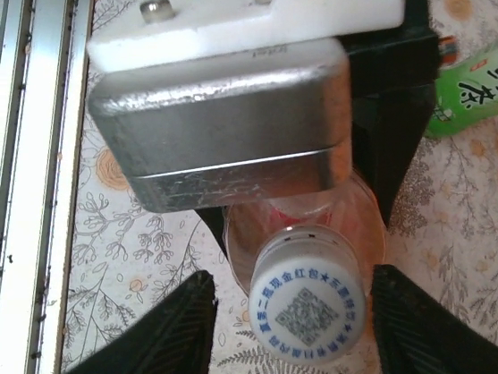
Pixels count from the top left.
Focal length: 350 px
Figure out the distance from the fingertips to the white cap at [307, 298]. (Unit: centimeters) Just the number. 1.6
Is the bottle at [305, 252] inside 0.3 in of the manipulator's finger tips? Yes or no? no
